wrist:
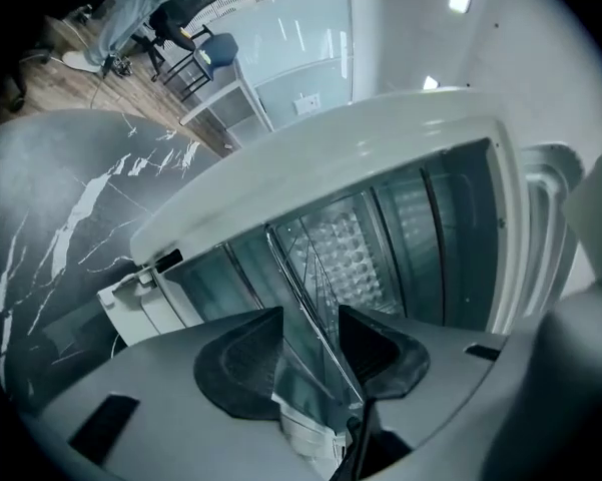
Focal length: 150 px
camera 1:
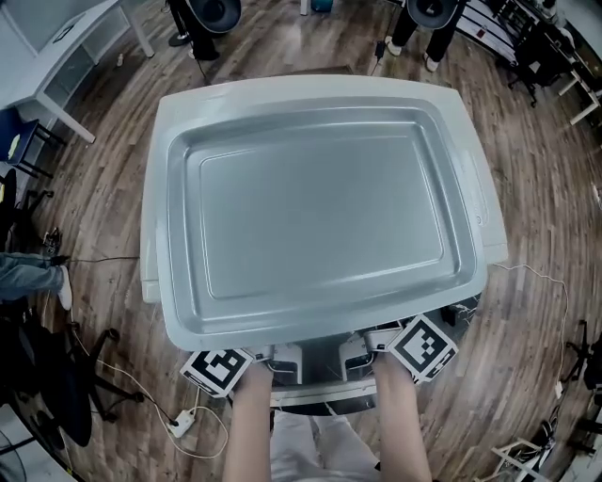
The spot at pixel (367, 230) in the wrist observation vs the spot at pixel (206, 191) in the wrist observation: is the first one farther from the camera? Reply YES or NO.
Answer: YES.
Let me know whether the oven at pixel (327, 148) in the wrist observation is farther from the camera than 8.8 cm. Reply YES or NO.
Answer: NO.
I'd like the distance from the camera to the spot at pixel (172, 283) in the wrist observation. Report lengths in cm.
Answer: Approx. 7.7 cm.
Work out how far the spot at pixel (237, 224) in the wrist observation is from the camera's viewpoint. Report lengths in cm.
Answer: Approx. 5.8 cm.
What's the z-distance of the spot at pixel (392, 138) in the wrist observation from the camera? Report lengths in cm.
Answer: Approx. 4.2 cm.
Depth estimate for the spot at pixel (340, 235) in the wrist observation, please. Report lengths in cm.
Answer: Approx. 29.4 cm.
